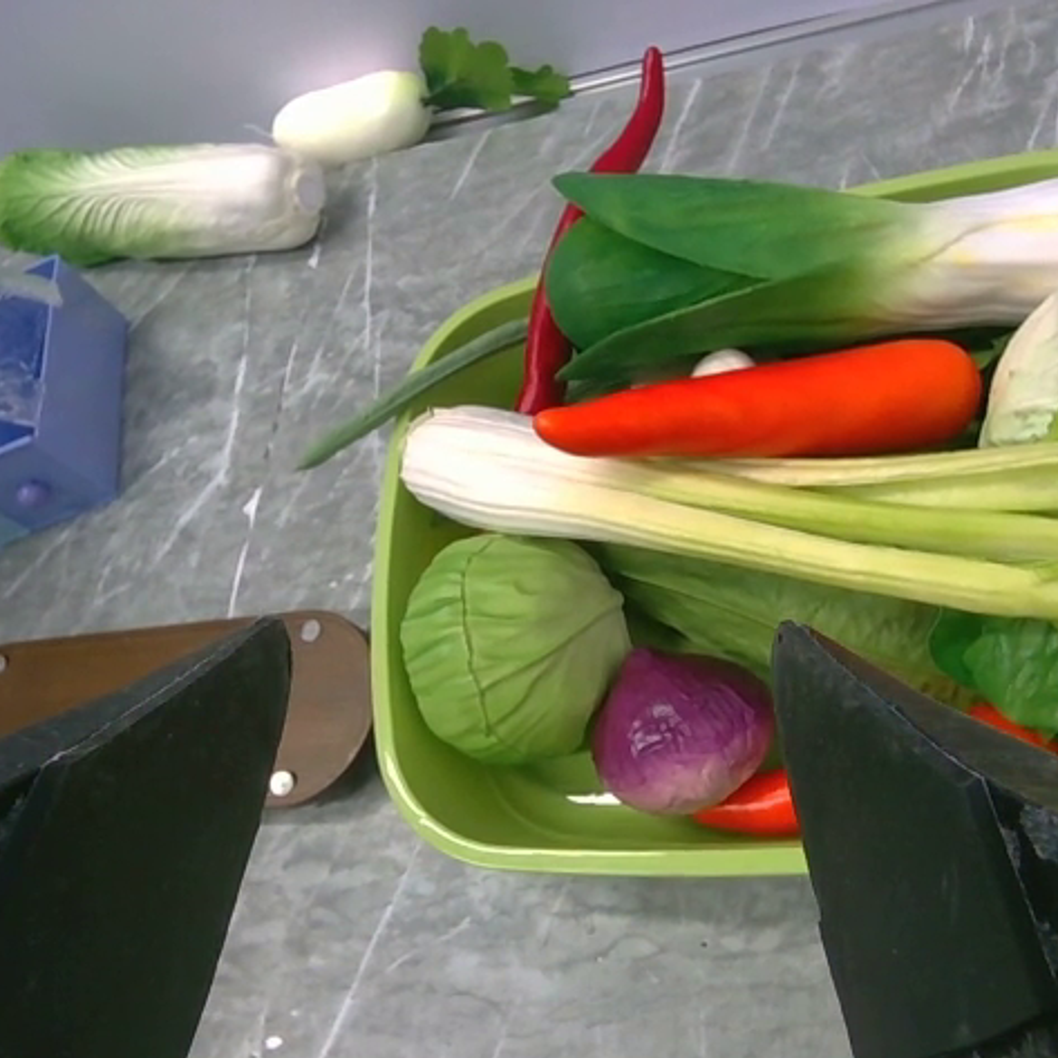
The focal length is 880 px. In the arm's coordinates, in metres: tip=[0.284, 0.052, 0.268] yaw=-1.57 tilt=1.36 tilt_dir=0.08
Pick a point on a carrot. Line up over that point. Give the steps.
Carrot: pixel (911, 392)
Going straight down, the gripper lands at: (758, 832)
Gap right in the picture ~ 0.082 m
Gap up in the picture ~ 0.149 m
Picture right, in the arm's axes = (cos(yaw), sin(yaw)) = (cos(-1.57), sin(-1.57)) = (0.001, -1.000)
Picture up, in the arm's axes = (-sin(yaw), cos(yaw)) = (1.000, 0.001)
Move = gap right * picture right + gap up * picture up = 0.082 * (0.001, -1.000) + 0.149 * (1.000, 0.001) = (0.149, -0.082) m
Goal = tip + move = (0.284, 0.052) + (0.149, -0.082) = (0.433, -0.030) m
Distance to move = sqrt(0.149**2 + (-0.082)**2) = 0.170 m
Lined up to begin with (within 0.02 m)? 0.170 >= 0.02, so no
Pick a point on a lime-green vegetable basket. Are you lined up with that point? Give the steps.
Lime-green vegetable basket: pixel (549, 817)
Going straight down, the gripper lands at: (758, 832)
Gap right in the picture ~ -0.092 m
Gap up in the picture ~ 0.012 m
Picture right, in the arm's axes = (cos(yaw), sin(yaw)) = (cos(-1.57), sin(-1.57)) = (0.001, -1.000)
Picture up, in the arm's axes = (-sin(yaw), cos(yaw)) = (1.000, 0.001)
Move = gap right * picture right + gap up * picture up = -0.092 * (0.001, -1.000) + 0.012 * (1.000, 0.001) = (0.012, 0.092) m
Goal = tip + move = (0.284, 0.052) + (0.012, 0.092) = (0.296, 0.144) m
Distance to move = sqrt(0.012**2 + 0.092**2) = 0.093 m
Lined up (within 0.02 m)? 0.093 >= 0.02, so no
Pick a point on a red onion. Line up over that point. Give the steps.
Red onion: pixel (683, 732)
Going straight down, the gripper lands at: (758, 832)
Gap right in the picture ~ -0.017 m
Gap up in the picture ~ 0.030 m
Picture right, in the arm's axes = (cos(yaw), sin(yaw)) = (cos(-1.57), sin(-1.57)) = (0.001, -1.000)
Picture up, in the arm's axes = (-sin(yaw), cos(yaw)) = (1.000, 0.001)
Move = gap right * picture right + gap up * picture up = -0.017 * (0.001, -1.000) + 0.030 * (1.000, 0.001) = (0.030, 0.017) m
Goal = tip + move = (0.284, 0.052) + (0.030, 0.017) = (0.314, 0.069) m
Distance to move = sqrt(0.030**2 + 0.017**2) = 0.034 m
Lined up to begin with (within 0.02 m)? 0.034 >= 0.02, so no
